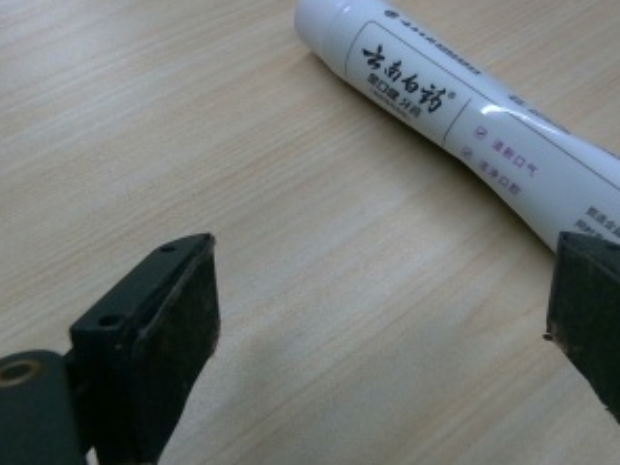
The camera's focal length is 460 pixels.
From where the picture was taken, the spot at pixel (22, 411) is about 5.7 cm away.
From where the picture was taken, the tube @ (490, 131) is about 12.5 cm away.
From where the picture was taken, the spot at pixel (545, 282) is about 13.0 cm away.
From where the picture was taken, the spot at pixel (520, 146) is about 12.1 cm away.
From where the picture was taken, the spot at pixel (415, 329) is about 12.6 cm away.
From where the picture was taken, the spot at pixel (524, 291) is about 12.9 cm away.
